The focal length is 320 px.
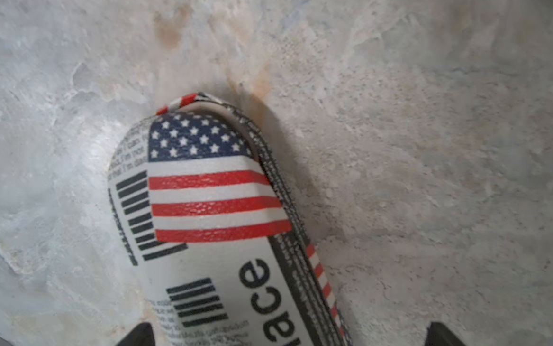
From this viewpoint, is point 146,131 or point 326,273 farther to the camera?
point 326,273

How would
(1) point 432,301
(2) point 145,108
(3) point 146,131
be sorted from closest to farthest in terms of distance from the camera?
(3) point 146,131 → (2) point 145,108 → (1) point 432,301

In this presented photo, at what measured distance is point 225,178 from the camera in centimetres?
10.0

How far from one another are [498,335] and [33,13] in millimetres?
231

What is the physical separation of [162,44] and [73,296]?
0.104 m

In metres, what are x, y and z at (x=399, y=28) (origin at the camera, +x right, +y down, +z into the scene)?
(0.048, -0.053, 0.121)

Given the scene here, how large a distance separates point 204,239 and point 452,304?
11.7cm

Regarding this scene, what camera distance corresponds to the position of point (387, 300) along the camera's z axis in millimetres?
144

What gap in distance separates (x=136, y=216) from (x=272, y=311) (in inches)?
2.08

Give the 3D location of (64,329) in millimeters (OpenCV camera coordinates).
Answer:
(-90, 61, 142)

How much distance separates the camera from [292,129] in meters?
0.128

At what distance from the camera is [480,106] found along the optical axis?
128 mm

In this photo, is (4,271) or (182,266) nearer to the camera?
(182,266)

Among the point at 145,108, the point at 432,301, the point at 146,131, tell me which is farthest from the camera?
the point at 432,301

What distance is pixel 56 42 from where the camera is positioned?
0.119 m

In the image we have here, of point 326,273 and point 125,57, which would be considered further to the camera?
point 326,273

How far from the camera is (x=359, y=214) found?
136mm

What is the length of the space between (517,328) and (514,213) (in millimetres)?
52

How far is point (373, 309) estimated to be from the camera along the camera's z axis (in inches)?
5.69

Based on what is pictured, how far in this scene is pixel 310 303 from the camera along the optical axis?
10.8 cm

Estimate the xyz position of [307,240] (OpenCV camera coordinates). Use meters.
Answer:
(0.012, 0.024, 0.122)

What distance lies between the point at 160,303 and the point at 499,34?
158mm

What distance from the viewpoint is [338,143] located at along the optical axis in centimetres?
12.9
